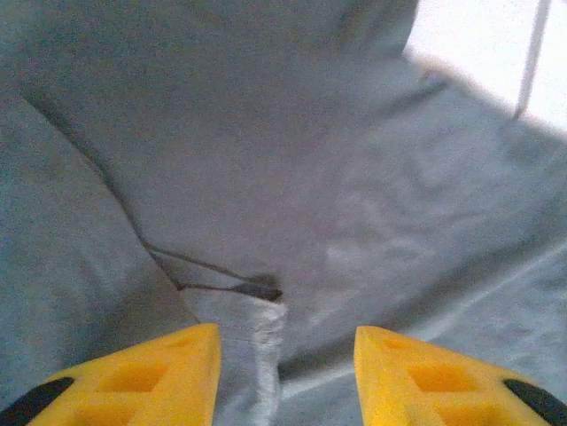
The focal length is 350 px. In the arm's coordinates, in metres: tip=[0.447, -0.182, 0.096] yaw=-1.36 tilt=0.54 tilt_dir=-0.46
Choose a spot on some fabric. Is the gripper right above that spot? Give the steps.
Fabric: at (270, 148)
Spot straight below the gripper: (225, 276)
Offset right in the picture ≈ 0.023 m
Offset up in the picture ≈ 0.063 m
Picture right, in the arm's axes = (cos(yaw), sin(yaw)) = (cos(-1.36), sin(-1.36)) = (0.209, -0.978)
Picture up, in the arm's axes = (-sin(yaw), cos(yaw)) = (0.978, 0.209)
Move = offset right × picture right + offset up × picture up = 0.023 × (0.209, -0.978) + 0.063 × (0.978, 0.209) = (0.066, -0.009) m
New position = tip + move = (0.447, -0.182) + (0.066, -0.009) = (0.513, -0.191) m
Distance to move = √(0.066² + (-0.009)²) = 0.067 m
Lined up (within 0.02 m)? 0.067 ≥ 0.02, so no
